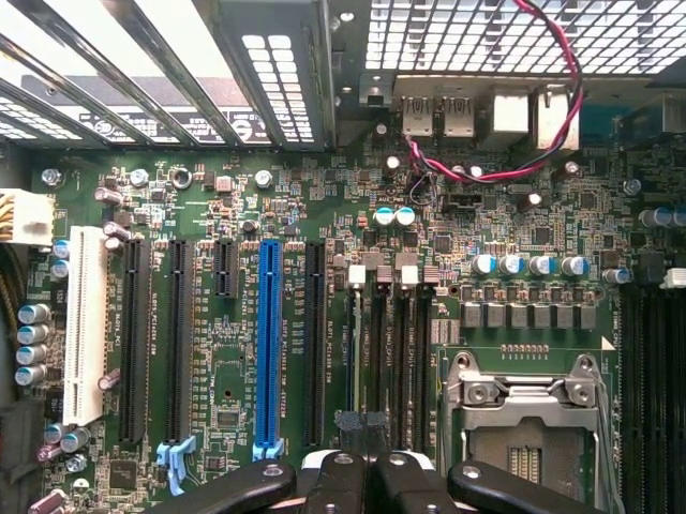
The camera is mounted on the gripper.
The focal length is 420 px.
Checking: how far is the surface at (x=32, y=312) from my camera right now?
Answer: Estimated at 18.7 cm.
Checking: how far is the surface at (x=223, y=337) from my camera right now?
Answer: Estimated at 19.5 cm.
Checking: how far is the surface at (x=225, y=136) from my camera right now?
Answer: Estimated at 18.2 cm.
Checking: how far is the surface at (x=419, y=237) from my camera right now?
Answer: Estimated at 19.6 cm.
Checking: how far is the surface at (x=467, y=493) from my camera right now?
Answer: Estimated at 8.3 cm.
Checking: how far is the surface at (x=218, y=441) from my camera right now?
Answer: Estimated at 19.3 cm.
